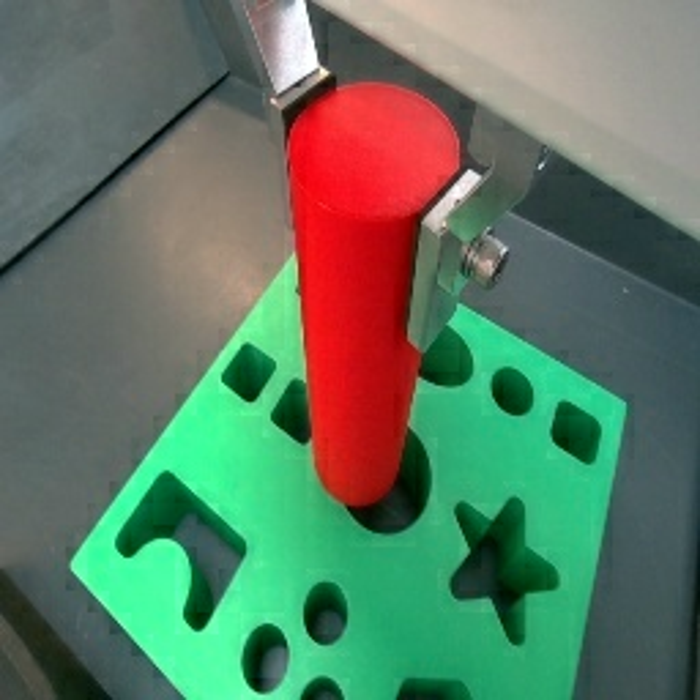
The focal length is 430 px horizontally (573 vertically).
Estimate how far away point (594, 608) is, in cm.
25.5
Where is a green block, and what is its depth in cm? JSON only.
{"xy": [474, 578], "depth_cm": 26.0}
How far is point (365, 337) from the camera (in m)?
0.14
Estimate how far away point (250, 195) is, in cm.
41.8
